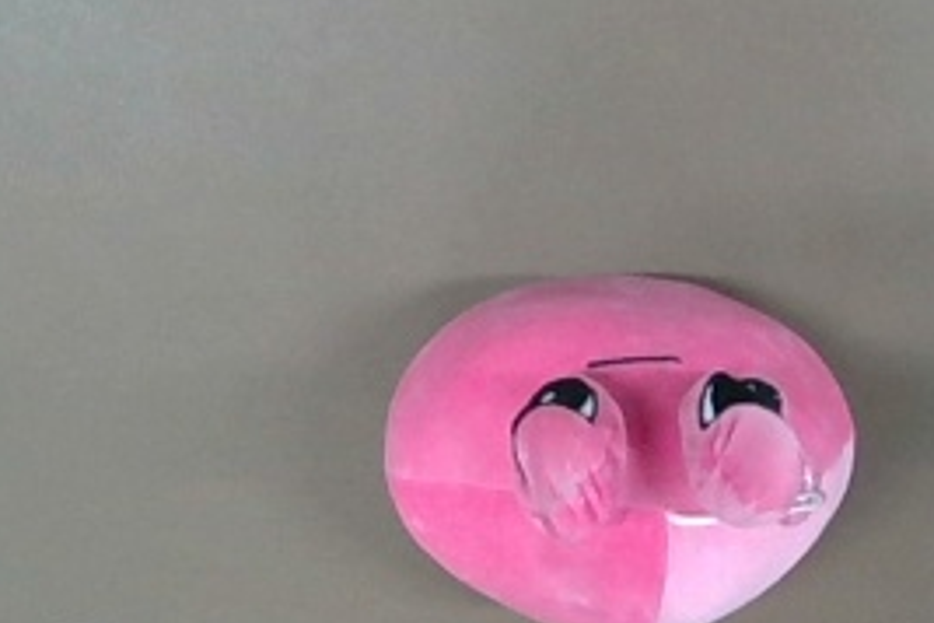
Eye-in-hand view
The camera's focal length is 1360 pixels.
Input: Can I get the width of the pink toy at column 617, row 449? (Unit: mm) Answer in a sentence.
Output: The pink toy at column 617, row 449 is approximately 173 millimeters in width.
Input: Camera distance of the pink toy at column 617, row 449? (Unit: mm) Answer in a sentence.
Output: The z-distance from the camera to the pink toy at column 617, row 449 is 465 millimeters.
